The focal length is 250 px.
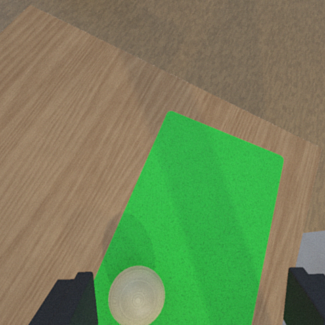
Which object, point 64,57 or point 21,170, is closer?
point 21,170

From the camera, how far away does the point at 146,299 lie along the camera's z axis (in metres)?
0.276

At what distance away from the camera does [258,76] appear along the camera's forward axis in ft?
4.605

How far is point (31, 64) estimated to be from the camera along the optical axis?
0.433 m

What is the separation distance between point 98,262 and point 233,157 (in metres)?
0.263

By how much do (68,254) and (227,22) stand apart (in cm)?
161.6

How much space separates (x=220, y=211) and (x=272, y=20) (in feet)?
5.472

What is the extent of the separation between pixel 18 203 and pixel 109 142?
0.151 metres

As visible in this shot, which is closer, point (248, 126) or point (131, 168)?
point (131, 168)

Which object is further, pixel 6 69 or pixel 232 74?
pixel 232 74

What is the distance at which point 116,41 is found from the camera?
1360 millimetres

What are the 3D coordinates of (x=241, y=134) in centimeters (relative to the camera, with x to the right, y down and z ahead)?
(14.0, -5.0, 43.7)

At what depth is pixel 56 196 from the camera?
1.199 ft

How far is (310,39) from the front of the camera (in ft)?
5.131

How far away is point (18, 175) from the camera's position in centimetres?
37.0

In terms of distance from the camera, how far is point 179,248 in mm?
360

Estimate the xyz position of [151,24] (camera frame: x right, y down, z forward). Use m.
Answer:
(-0.062, -0.782, 1.432)
